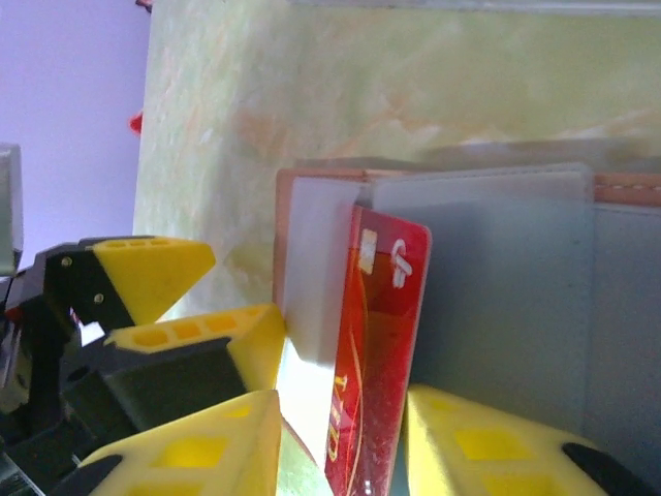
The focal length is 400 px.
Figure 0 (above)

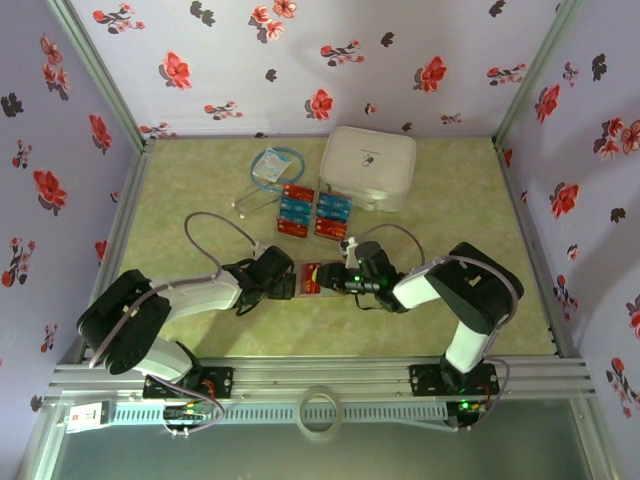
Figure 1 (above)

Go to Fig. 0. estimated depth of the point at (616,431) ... 7.1 centimetres.
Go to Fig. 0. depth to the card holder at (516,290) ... 8.5 centimetres.
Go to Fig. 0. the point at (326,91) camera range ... 15.8 centimetres.
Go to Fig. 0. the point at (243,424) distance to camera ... 7.4 centimetres.
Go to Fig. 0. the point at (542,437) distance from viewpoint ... 6.6 centimetres.
